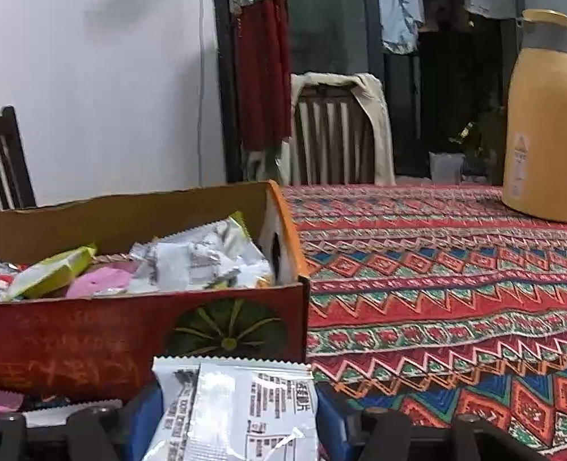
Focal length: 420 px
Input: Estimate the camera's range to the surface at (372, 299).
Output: 32.3 cm
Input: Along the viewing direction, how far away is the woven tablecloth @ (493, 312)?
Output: 29.4 cm
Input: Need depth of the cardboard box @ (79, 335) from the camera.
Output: 18.5 cm
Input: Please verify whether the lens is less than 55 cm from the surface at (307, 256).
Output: Yes
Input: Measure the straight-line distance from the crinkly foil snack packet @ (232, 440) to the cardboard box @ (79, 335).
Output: 11.5 cm
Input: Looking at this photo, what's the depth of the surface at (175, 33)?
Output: 174.2 cm
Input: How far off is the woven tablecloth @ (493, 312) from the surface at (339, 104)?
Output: 143.9 cm
